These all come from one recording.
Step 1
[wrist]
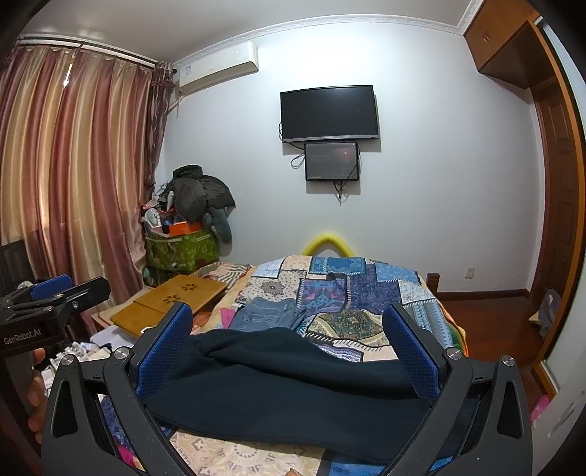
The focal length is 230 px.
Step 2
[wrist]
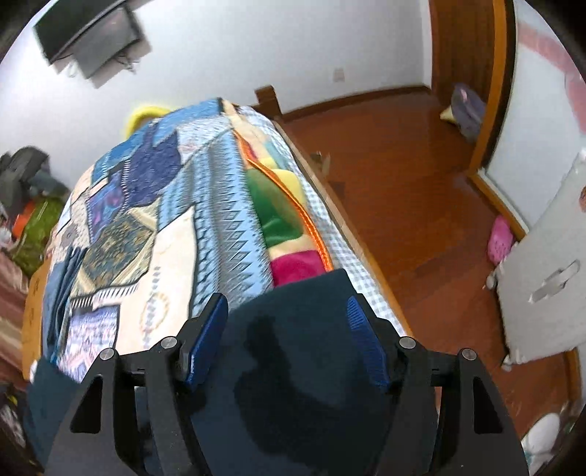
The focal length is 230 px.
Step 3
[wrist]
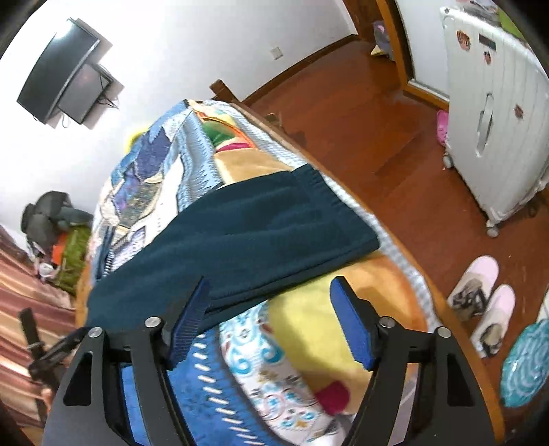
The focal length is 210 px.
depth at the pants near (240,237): 0.7ft
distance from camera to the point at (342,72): 3.9ft
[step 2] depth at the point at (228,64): 3.3ft
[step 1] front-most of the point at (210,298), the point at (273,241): the point at (210,298)
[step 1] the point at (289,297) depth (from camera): 3.0ft
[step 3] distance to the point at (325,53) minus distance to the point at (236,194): 3.8ft
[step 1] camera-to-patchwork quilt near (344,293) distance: 2.8ft
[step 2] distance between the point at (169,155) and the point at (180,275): 1.1ft
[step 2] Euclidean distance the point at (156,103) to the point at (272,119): 2.9ft
